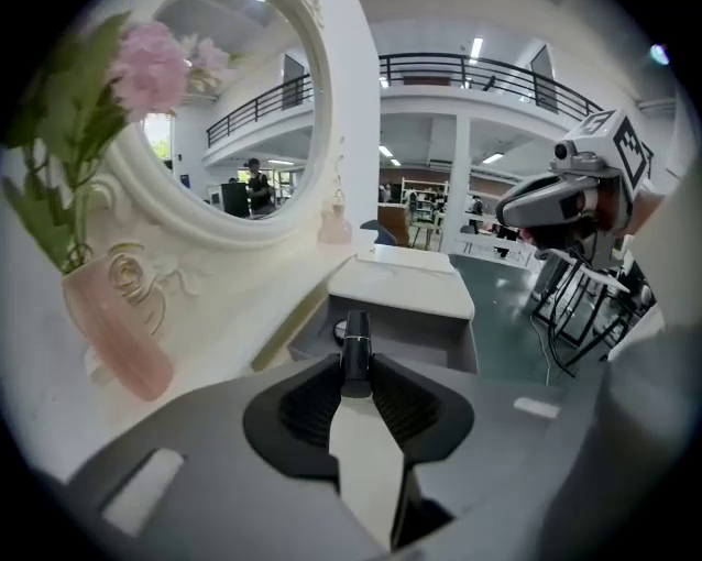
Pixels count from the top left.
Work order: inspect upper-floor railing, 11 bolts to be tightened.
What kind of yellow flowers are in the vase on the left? The flowers are pink, not yellow.
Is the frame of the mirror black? No, it is white.
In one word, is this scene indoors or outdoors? Indoors
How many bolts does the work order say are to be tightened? 11 bolts
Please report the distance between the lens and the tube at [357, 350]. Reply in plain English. I'd estimate 0.105 m.
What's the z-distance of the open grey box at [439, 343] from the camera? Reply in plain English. 0.253 m from the camera.
